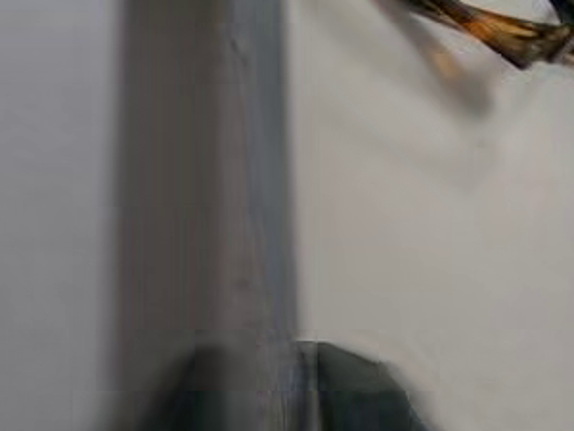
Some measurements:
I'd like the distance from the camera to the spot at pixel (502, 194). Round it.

It's 6 in away.

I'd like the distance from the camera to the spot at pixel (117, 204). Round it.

It's 5 in away.

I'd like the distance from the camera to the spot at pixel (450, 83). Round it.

It's 6 in away.

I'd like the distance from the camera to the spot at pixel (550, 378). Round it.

It's 5 in away.

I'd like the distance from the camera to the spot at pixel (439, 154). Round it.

It's 6 in away.

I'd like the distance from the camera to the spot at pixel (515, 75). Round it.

It's 6 in away.

